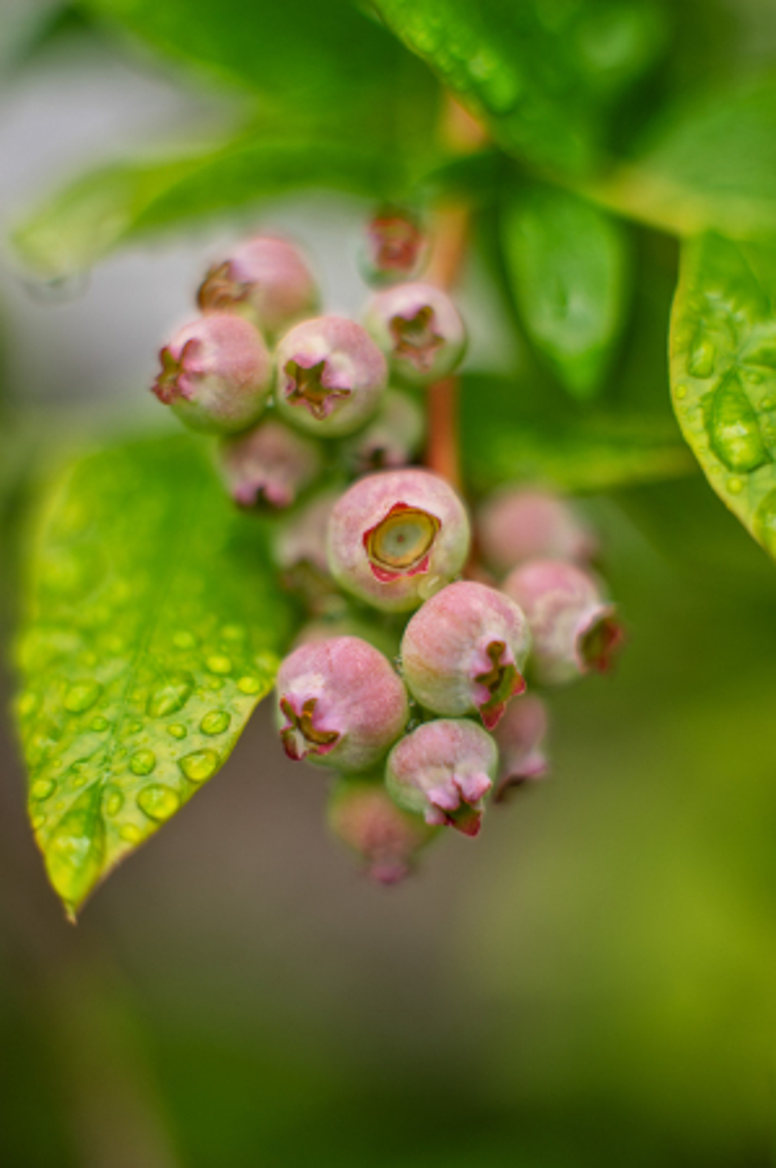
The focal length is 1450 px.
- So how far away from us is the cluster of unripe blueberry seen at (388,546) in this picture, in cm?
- 10.9 cm
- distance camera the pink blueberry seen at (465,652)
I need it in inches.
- 4.0 in
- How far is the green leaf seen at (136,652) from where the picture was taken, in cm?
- 11.5 cm
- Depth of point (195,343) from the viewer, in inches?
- 4.4 in
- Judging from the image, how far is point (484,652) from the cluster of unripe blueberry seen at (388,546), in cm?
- 1.2 cm
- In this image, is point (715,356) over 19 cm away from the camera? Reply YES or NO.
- NO
